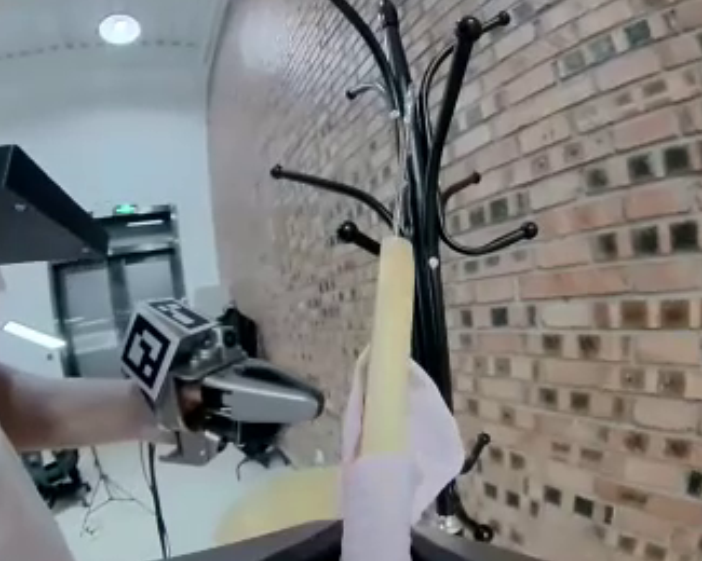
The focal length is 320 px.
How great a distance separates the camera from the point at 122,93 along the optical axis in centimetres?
423.9

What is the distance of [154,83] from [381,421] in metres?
6.224

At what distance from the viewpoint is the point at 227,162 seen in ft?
11.462

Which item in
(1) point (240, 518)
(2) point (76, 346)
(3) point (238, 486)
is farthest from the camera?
(2) point (76, 346)

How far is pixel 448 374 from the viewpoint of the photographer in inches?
15.08

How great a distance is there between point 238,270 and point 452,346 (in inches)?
113.67

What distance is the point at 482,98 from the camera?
2.511 feet

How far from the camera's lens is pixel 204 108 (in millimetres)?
4806

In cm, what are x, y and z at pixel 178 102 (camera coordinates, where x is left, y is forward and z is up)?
(263.3, 462.6, 281.3)

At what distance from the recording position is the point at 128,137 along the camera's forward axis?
422.5 centimetres

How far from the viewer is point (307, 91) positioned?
1.711m

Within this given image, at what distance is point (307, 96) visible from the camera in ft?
5.629

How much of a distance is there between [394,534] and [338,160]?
4.915 ft

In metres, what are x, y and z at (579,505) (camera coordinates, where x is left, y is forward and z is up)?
(-0.484, 0.485, -0.455)

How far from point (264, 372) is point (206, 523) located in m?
2.342

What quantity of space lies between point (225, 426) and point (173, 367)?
2.67 inches

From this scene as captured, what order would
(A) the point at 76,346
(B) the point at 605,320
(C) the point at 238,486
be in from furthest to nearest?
(A) the point at 76,346 > (C) the point at 238,486 > (B) the point at 605,320

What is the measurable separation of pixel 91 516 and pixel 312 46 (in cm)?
348.3

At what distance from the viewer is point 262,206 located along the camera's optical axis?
246.9 centimetres

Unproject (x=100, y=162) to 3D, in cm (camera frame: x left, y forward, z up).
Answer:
(346.0, 399.3, 176.4)

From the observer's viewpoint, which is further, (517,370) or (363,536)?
(517,370)

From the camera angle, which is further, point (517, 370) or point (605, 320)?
point (517, 370)

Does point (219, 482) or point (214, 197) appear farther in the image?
point (214, 197)
